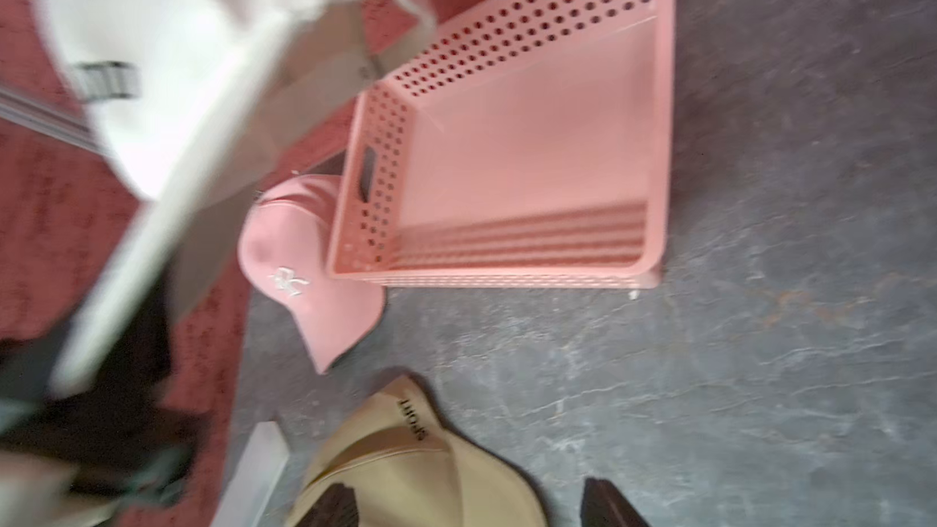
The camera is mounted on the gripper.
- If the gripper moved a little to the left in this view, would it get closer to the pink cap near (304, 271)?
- Yes
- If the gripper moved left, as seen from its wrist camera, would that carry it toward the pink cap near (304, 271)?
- Yes
